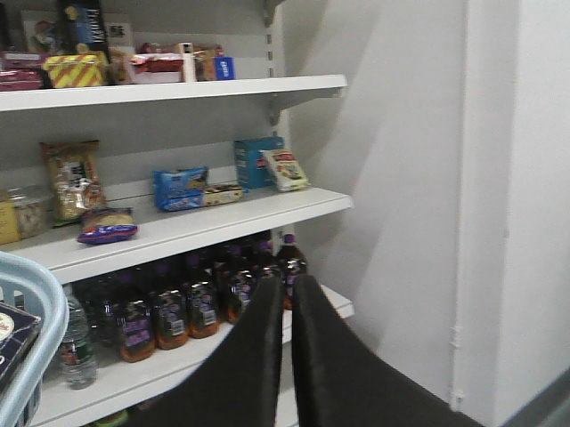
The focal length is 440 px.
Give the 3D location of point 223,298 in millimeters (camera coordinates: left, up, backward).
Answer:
(156, -254, -1119)

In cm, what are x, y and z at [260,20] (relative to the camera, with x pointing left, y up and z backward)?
(7.5, 53.5, -133.0)

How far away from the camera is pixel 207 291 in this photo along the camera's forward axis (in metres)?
1.058

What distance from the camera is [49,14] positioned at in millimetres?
978

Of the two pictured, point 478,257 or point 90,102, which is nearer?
point 90,102

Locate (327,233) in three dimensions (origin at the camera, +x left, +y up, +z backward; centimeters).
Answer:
(-13.1, -11.0, -138.3)

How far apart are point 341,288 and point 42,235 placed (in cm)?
84.5

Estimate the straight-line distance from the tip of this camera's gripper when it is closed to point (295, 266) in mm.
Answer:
1037

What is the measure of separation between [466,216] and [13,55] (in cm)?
99.7

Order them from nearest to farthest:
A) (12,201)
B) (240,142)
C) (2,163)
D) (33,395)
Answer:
(33,395) < (12,201) < (2,163) < (240,142)

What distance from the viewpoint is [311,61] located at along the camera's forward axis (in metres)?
1.282

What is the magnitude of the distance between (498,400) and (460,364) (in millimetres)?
110

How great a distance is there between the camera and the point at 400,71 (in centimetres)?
104.3

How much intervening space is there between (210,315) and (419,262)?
53.5cm

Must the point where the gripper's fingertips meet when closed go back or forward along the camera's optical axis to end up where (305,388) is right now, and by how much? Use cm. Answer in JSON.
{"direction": "back", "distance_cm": 3.7}

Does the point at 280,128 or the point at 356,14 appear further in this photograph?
the point at 280,128

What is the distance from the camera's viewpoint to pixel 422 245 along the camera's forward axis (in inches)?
43.10

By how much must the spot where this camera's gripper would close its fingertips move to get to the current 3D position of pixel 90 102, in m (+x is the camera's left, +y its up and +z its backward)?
(0.349, 0.201, -0.672)

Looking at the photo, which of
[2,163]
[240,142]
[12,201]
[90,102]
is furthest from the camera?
[240,142]

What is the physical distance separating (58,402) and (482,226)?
979 mm

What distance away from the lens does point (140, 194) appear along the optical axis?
121.9cm

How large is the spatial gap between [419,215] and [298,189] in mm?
349

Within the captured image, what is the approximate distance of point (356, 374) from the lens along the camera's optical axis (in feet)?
0.236

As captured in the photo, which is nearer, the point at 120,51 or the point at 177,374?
the point at 177,374

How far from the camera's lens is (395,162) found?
110.1cm

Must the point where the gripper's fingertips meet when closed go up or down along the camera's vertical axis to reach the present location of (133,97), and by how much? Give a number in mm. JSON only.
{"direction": "up", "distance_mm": 220}

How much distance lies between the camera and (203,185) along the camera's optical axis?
1218 millimetres
